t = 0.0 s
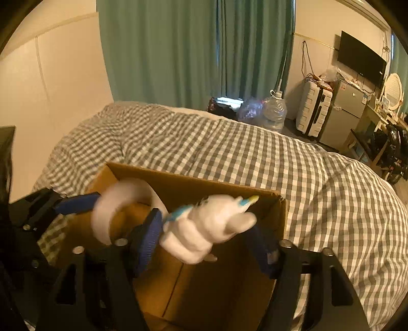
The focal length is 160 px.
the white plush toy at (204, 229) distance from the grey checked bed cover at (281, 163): 0.235 metres
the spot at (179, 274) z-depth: 0.185 metres
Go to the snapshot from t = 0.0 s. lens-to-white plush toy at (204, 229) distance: 0.098 metres
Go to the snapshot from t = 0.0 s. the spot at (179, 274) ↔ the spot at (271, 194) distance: 0.163 metres
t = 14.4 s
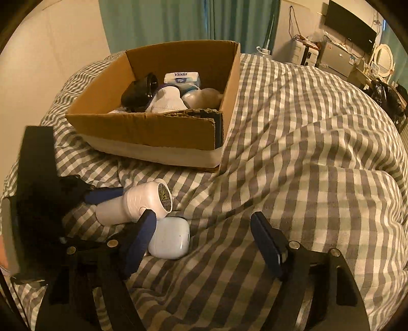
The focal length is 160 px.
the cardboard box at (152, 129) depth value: 0.137 metres
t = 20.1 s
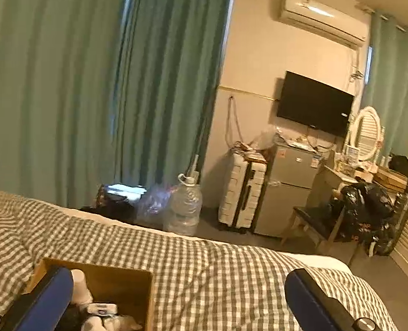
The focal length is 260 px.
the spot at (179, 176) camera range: 1.952 metres
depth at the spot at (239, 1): 2.072 metres
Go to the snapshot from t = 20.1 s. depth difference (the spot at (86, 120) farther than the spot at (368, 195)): 0.540 metres
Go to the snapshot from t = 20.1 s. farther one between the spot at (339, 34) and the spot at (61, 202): the spot at (339, 34)
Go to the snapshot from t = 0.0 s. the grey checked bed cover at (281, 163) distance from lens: 0.274 metres
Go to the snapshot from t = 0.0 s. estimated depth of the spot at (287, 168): 0.261 metres
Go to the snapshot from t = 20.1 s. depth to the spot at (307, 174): 2.020 metres
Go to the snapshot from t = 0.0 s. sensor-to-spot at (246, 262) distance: 0.173 metres
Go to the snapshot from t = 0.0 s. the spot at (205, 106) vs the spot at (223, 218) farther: the spot at (205, 106)
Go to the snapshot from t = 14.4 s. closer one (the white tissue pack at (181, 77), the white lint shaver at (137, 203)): the white lint shaver
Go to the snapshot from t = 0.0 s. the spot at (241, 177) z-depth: 0.266 metres
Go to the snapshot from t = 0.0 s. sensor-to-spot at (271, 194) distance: 0.140 metres
